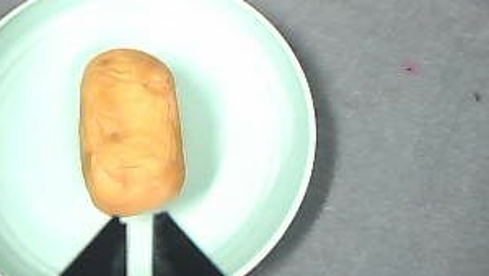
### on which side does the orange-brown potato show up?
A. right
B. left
B

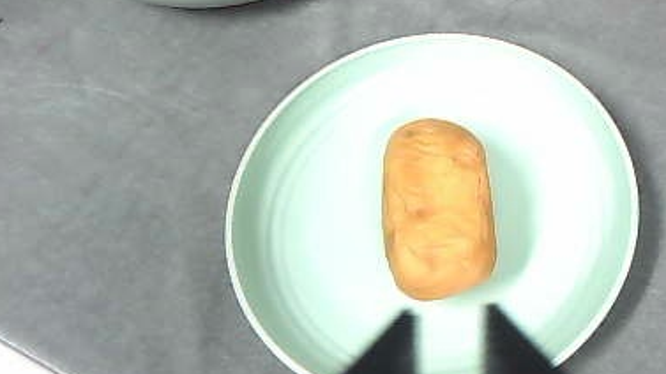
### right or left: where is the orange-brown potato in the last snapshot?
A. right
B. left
A

